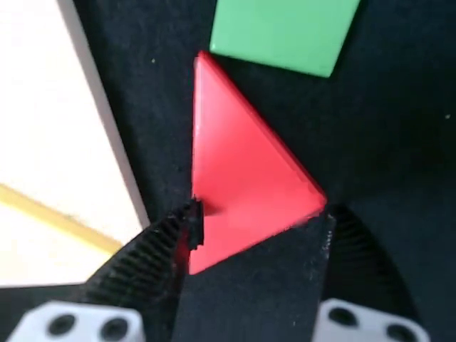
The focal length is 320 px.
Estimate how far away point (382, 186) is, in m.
0.125
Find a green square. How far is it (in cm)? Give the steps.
Pixel: (285, 32)
Opposite edges: (211, 38), (345, 38)
Size in pixels = 345 - 211 = 134 px
Actual size ~ 3.6 cm
Depth = focal length * actual size / size in pixels = 320 * 3.6 / 134 = 8.6 cm
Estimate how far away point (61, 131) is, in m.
0.116
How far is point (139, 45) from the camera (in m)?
0.100
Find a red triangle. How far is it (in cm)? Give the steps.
Pixel: (242, 179)
Opposite edges: (192, 163), (301, 166)
Size in pixels = sqrt((301 - 192)**2 + (166 - 163)**2) = 109 px
Actual size ~ 3.9 cm
Depth = focal length * actual size / size in pixels = 320 * 3.9 / 109 = 11.4 cm
